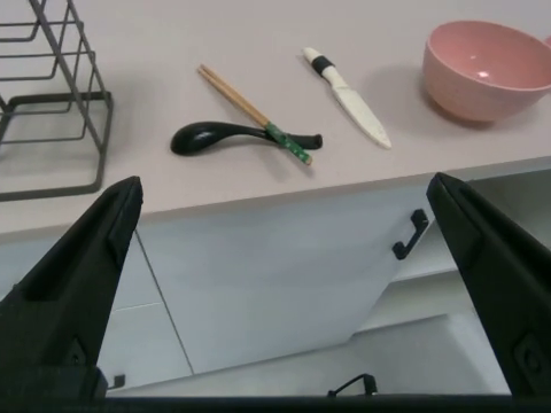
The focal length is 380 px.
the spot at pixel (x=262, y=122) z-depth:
42cm
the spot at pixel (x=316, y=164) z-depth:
40cm
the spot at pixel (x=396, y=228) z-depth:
53cm
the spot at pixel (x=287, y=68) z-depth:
53cm
